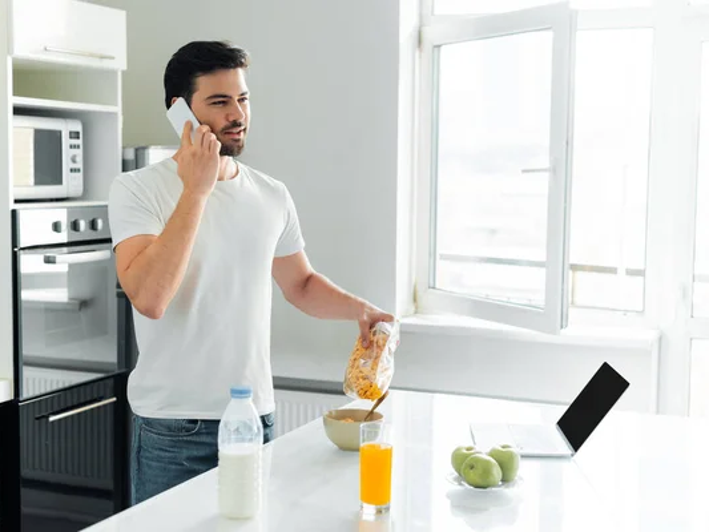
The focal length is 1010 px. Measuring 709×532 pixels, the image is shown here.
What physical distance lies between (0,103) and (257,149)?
3.66 ft

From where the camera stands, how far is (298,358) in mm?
3838

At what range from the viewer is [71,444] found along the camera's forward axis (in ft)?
10.7

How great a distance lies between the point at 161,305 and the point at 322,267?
1717mm

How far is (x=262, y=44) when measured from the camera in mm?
3819

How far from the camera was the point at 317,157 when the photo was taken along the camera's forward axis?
12.3 feet

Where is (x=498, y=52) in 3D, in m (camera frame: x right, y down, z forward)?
(0.49, -0.72, 3.44)

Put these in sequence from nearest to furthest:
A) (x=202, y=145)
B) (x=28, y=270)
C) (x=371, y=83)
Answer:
(x=202, y=145) → (x=28, y=270) → (x=371, y=83)

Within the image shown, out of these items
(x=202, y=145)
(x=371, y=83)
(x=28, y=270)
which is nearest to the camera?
(x=202, y=145)

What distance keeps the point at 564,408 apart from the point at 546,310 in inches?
31.3

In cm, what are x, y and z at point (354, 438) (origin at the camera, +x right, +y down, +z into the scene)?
(0, 34, 203)

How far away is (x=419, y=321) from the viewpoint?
3.70 m

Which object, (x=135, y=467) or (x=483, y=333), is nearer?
(x=135, y=467)

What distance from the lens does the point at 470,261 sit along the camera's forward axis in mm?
3655

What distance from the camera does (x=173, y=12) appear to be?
3944 mm

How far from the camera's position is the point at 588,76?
11.7 feet

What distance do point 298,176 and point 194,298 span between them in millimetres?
1645

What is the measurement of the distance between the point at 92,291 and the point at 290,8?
1284 mm

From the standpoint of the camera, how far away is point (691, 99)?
135 inches

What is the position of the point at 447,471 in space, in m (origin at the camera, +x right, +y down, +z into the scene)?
(0.18, 0.39, 1.92)

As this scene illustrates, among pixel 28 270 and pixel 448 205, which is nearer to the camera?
pixel 28 270

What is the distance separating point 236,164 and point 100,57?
46.8 inches

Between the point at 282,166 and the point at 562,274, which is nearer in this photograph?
the point at 562,274
